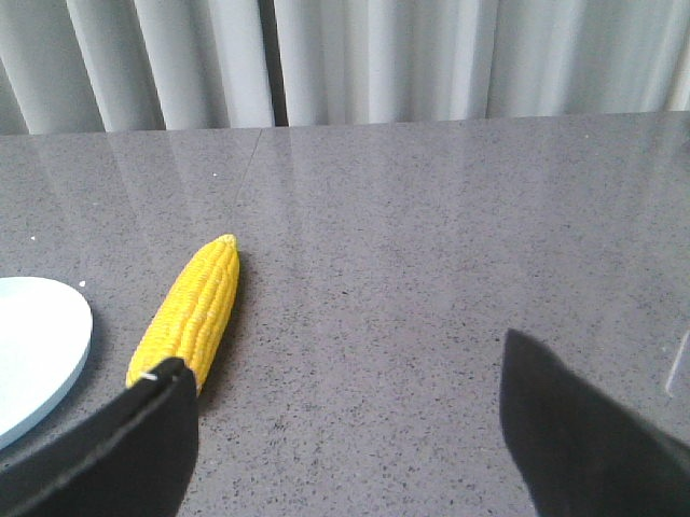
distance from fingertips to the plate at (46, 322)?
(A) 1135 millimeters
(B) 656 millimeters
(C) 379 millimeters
C
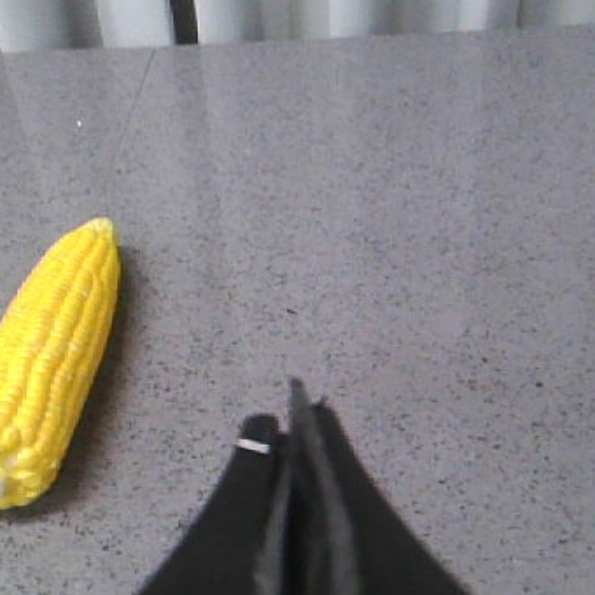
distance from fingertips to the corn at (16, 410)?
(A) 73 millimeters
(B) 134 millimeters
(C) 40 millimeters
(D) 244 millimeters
D
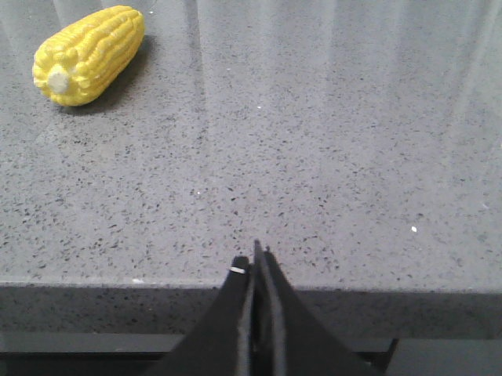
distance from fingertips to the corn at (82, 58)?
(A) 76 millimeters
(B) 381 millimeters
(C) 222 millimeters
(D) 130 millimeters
C
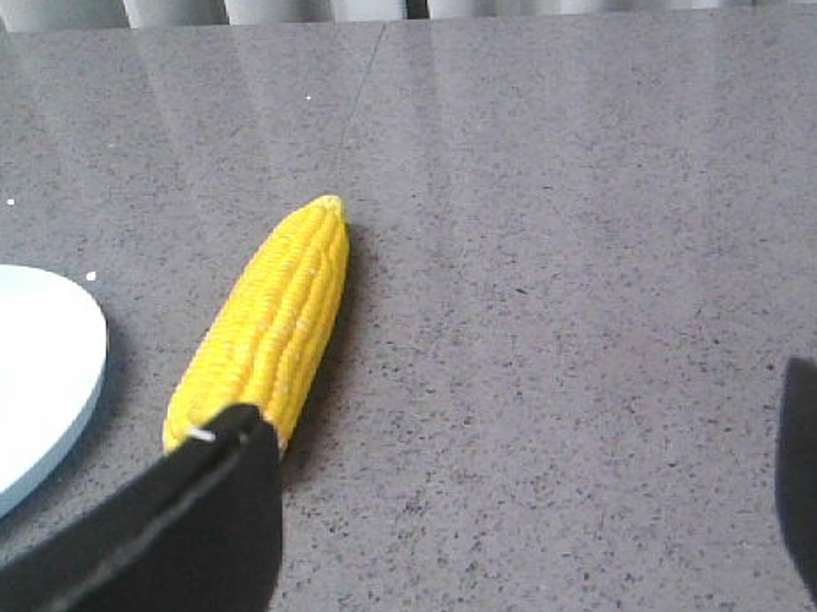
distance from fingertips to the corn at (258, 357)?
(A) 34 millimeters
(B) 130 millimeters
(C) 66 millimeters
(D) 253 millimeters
D
